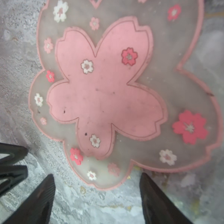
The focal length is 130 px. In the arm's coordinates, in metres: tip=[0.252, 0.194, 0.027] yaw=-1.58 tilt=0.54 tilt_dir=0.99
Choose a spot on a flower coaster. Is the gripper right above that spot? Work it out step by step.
Flower coaster: pixel (106, 93)
Spot straight below the gripper: (104, 167)
Error right in the picture ≈ 0.001 m
Error up in the picture ≈ 0.060 m
Picture right, in the arm's axes = (cos(yaw), sin(yaw)) = (cos(-1.58), sin(-1.58)) = (-0.009, -1.000)
Picture up, in the arm's axes = (-sin(yaw), cos(yaw)) = (1.000, -0.009)
Move = error right × picture right + error up × picture up = 0.001 × (-0.009, -1.000) + 0.060 × (1.000, -0.009) = (0.060, -0.002) m
New position = tip + move = (0.252, 0.194) + (0.060, -0.002) = (0.312, 0.192) m
Distance to move = √(0.060² + (-0.002)²) = 0.060 m
Lined up (within 0.02 m)? 0.060 ≥ 0.02, so no
